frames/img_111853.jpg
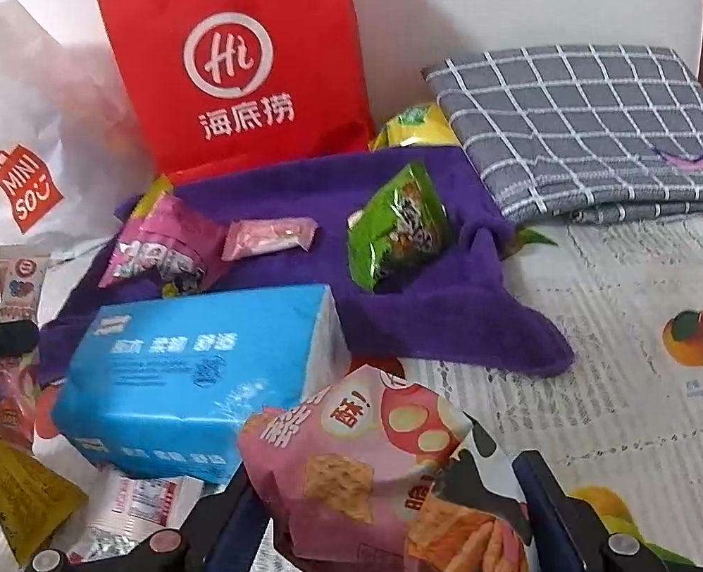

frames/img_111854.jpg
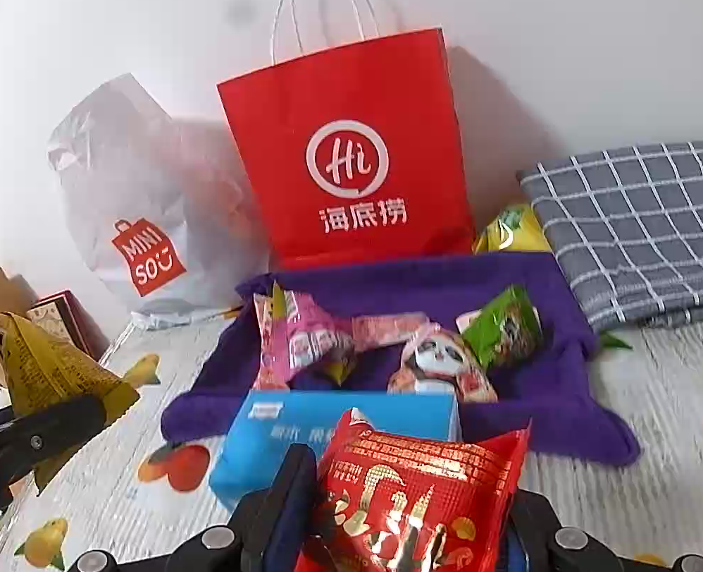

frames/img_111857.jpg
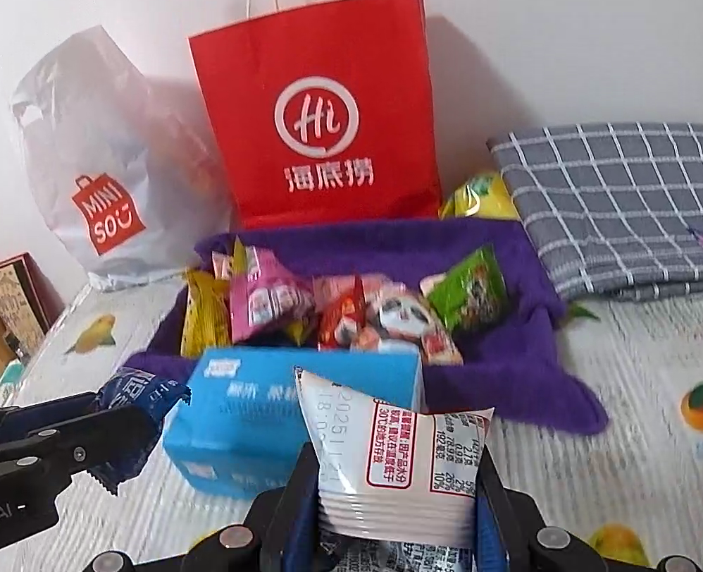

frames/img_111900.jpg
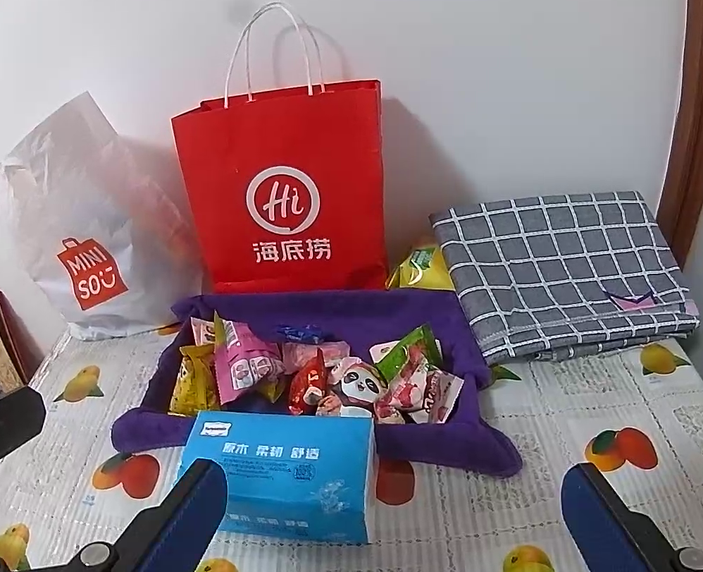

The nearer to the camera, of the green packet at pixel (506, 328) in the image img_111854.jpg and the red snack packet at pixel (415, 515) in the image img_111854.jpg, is the red snack packet.
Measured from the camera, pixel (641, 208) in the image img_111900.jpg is 21.3 inches away.
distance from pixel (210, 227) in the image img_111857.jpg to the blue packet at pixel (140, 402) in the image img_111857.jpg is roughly 14.5 inches
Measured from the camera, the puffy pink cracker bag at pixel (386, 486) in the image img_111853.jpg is 3.1 inches away.
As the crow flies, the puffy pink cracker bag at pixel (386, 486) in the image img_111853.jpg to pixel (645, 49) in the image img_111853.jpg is 22.3 inches.
